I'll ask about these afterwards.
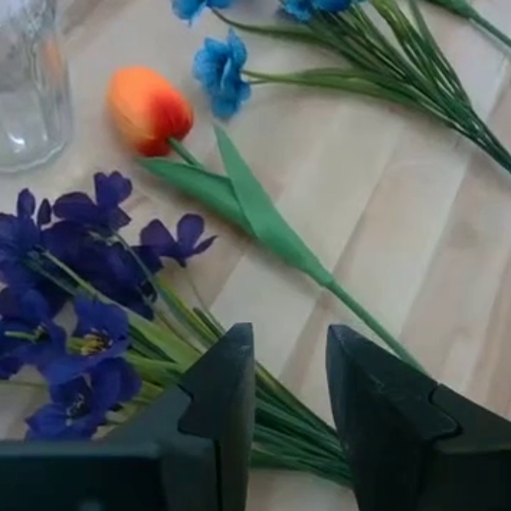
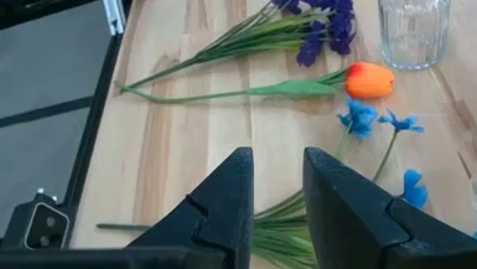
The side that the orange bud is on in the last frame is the right.
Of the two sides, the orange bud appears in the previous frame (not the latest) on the left.
